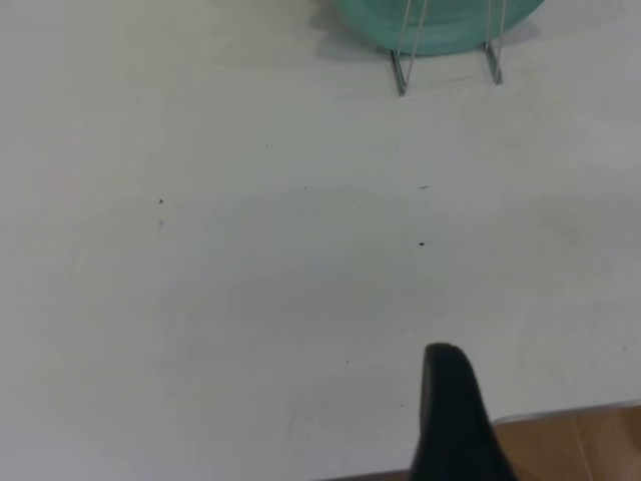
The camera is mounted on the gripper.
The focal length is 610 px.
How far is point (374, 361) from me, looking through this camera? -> 439 millimeters
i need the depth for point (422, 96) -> 535 millimeters
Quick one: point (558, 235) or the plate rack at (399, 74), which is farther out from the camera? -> the plate rack at (399, 74)
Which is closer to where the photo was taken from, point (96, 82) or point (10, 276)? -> point (10, 276)
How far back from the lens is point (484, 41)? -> 540 millimeters
